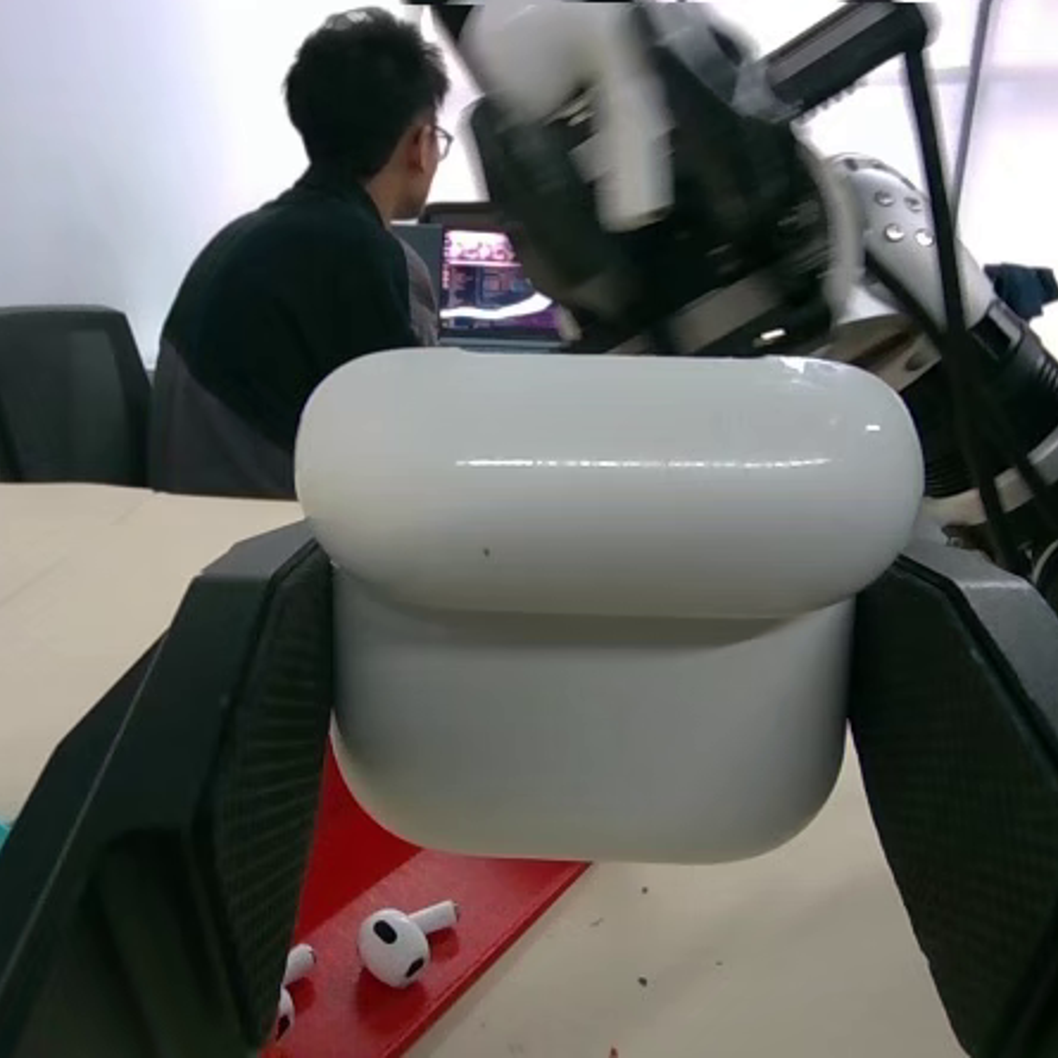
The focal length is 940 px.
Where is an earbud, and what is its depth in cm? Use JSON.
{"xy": [393, 940], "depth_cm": 24.5}
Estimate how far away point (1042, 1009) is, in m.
0.063
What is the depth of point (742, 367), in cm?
8.2
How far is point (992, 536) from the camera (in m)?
0.281
